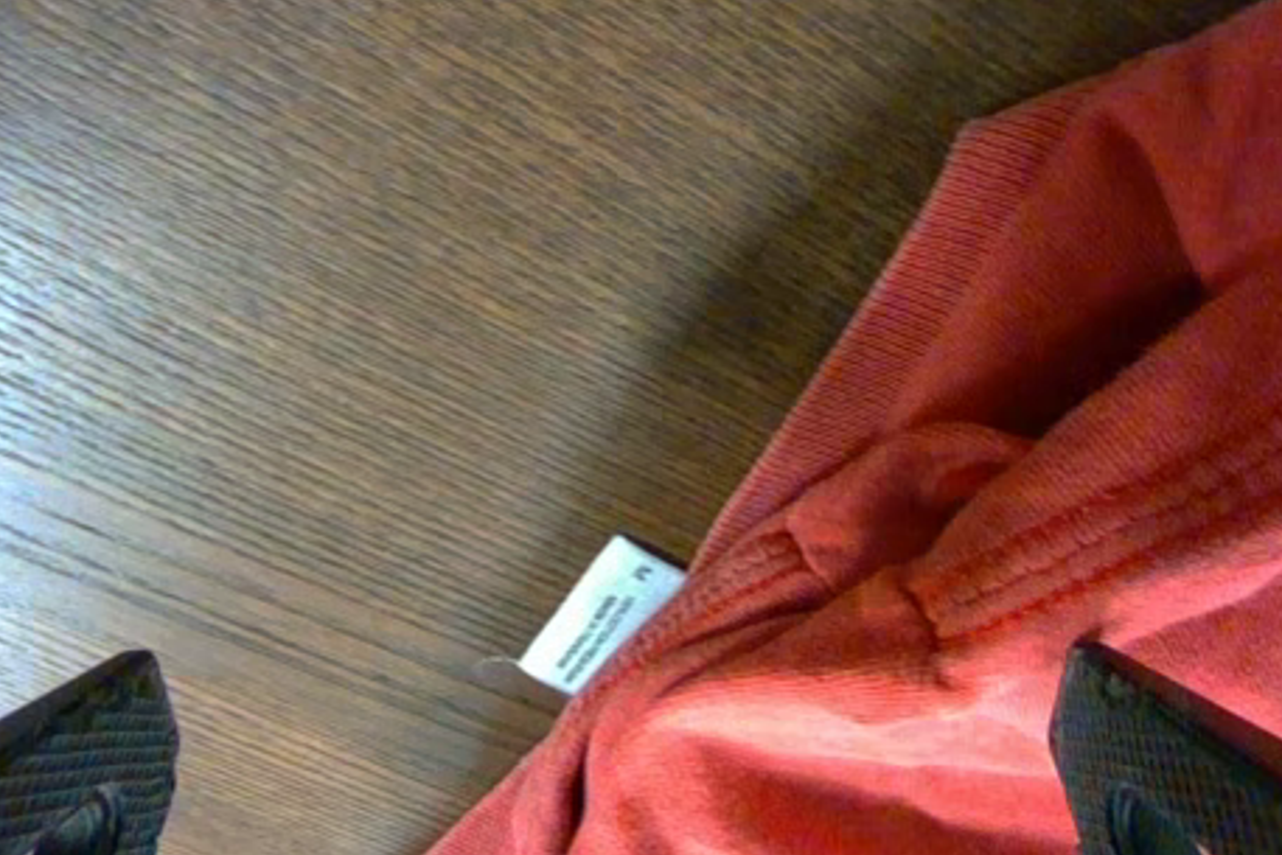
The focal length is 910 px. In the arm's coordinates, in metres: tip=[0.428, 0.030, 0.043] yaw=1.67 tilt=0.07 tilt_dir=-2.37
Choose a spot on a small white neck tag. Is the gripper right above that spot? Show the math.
Small white neck tag: at (626, 584)
Spot straight below the gripper: (629, 458)
Gap right in the picture ≈ 0.000 m
Gap up in the picture ≈ -0.024 m
Picture right, in the arm's axes = (cos(yaw), sin(yaw)) = (cos(1.67), sin(1.67)) = (-0.099, 0.995)
Picture up, in the arm's axes = (-sin(yaw), cos(yaw)) = (-0.995, -0.099)
Move = gap right × picture right + gap up × picture up = 0.000 × (-0.099, 0.995) + (-0.024) × (-0.995, -0.099) = (0.024, 0.002) m
New position = tip + move = (0.428, 0.030) + (0.024, 0.002) = (0.452, 0.032) m
Distance to move = √(0.024² + 0.002²) = 0.024 m
Lined up (within 0.02 m)? 0.024 ≥ 0.02, so no
